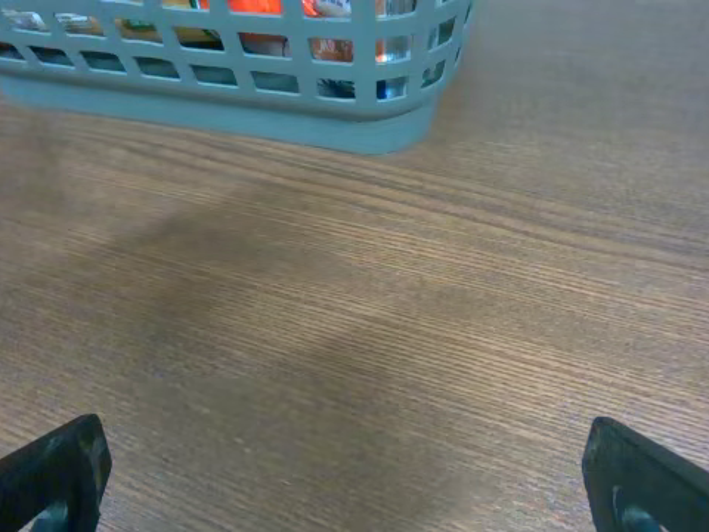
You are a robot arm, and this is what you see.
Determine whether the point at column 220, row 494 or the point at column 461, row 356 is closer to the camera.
The point at column 220, row 494.
